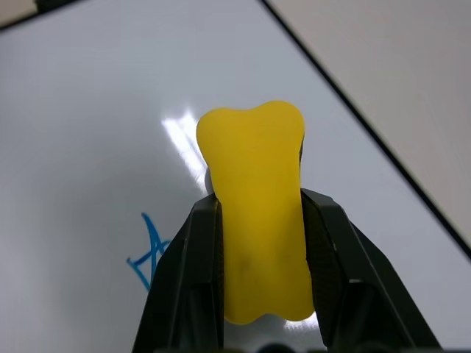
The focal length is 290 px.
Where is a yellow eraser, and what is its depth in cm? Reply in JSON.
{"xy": [251, 146], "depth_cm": 9.5}
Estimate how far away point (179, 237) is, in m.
0.073
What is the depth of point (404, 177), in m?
0.137
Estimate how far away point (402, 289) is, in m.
0.062
